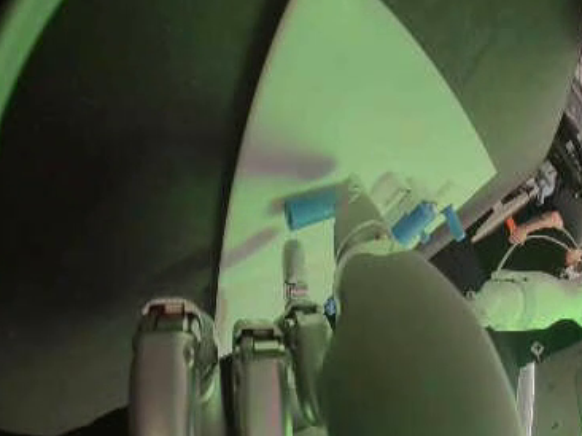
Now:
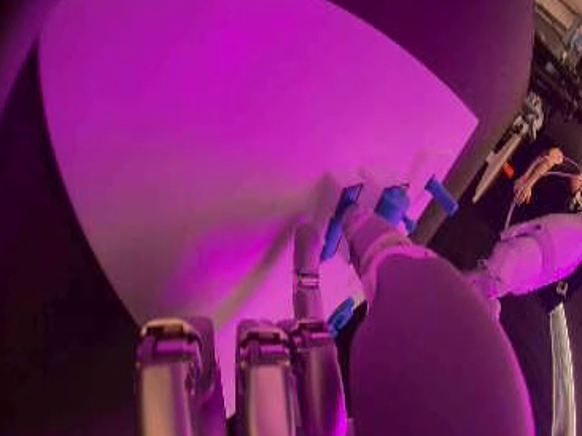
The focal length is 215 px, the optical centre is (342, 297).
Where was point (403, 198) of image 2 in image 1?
[430, 213]
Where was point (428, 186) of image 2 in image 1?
[445, 211]
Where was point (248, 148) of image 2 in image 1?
[360, 134]
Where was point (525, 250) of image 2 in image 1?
[510, 295]
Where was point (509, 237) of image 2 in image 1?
[498, 279]
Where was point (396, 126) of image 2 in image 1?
[440, 158]
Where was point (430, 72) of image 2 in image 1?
[474, 128]
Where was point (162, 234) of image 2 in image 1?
[284, 160]
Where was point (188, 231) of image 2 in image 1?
[299, 168]
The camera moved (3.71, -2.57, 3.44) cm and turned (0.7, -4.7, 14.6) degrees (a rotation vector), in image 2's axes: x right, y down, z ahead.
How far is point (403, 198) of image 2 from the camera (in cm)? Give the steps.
Same point in image 1: (430, 213)
Lens distortion: too large to triangulate
Estimated depth ≈ 15.1 cm
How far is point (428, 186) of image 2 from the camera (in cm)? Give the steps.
Same point in image 1: (445, 211)
Lens distortion: too large to triangulate
Estimated depth ≈ 23.1 cm
